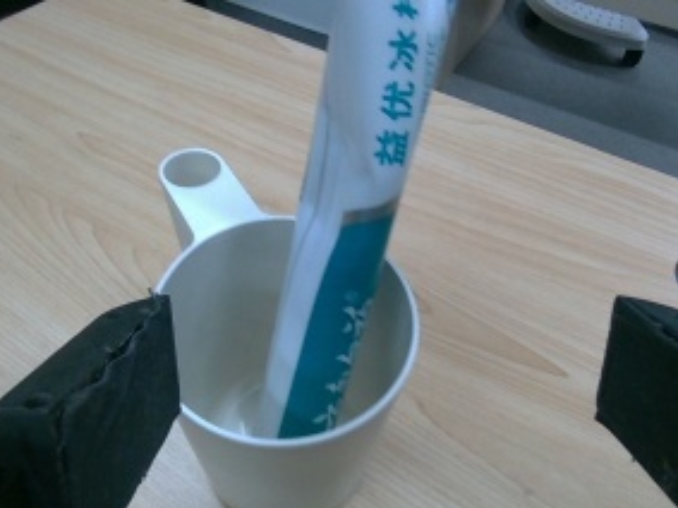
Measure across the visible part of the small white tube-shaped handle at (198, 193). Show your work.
Real size ≈ 2.3 cm
Opposite edges: (168, 205), (235, 179)
Size in pixels = √((235 - 168)² + (205 - 179)²) = 72 px
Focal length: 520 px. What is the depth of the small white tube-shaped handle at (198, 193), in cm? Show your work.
Distance from the camera = focal length × real size / size in pixels = 520 × 2.3 / 72 = 16.6 cm
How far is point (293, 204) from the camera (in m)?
0.31
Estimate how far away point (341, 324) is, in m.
0.14
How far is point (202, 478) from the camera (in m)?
0.21
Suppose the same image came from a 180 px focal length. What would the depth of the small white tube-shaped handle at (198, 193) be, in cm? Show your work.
Distance from the camera = focal length × real size / size in pixels = 180 × 2.3 / 72 = 5.7 cm
